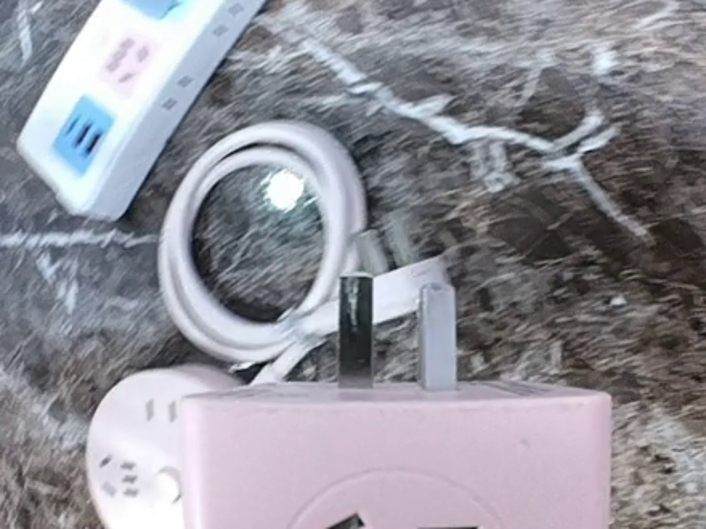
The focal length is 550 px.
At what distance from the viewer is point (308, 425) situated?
2.62 inches

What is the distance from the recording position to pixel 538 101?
0.687ft

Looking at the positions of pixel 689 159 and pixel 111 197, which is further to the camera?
pixel 111 197

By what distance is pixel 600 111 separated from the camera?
0.201 metres

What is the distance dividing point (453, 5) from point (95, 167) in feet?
0.591

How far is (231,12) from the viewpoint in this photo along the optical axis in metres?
0.240

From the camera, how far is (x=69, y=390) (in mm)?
273

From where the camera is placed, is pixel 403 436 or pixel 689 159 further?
pixel 689 159

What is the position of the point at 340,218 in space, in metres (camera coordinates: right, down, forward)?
(-0.005, -0.018, 0.213)

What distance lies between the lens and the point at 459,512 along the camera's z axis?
64 mm

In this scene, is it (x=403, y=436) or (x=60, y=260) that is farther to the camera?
(x=60, y=260)

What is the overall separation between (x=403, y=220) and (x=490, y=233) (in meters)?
0.036

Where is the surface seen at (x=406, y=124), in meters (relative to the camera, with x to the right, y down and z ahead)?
(0.022, -0.059, 0.226)

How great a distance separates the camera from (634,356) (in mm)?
190

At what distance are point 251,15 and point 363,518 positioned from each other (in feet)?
0.811

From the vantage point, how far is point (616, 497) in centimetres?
18.6

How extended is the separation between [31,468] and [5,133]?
21.4 cm

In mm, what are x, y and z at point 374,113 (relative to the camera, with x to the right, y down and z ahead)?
(9, -65, 231)

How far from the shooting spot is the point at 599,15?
20.4 centimetres

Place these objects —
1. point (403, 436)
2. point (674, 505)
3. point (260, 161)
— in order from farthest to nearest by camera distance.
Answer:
point (260, 161), point (674, 505), point (403, 436)

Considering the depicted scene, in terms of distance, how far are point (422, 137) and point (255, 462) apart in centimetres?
18.0

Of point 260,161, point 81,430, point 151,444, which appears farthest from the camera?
point 81,430

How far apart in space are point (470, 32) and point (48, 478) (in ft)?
1.075
